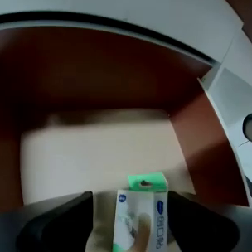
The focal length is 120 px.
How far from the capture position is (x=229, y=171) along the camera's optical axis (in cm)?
15.0

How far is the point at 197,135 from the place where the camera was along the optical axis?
0.20 meters

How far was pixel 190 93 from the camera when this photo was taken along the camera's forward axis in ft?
0.69

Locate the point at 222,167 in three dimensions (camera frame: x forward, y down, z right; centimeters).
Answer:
(16.0, 6.4, 15.1)

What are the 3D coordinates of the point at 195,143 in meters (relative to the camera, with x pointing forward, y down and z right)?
(0.209, 0.032, 0.126)

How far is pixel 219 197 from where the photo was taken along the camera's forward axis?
0.530 ft

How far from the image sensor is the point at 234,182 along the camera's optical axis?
0.461ft

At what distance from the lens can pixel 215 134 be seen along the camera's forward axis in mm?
172

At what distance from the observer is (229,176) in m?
0.15

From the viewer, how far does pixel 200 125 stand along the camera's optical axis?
7.74 inches

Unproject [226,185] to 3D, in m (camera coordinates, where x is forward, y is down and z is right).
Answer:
(0.152, 0.094, 0.158)

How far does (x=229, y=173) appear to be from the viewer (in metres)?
0.15
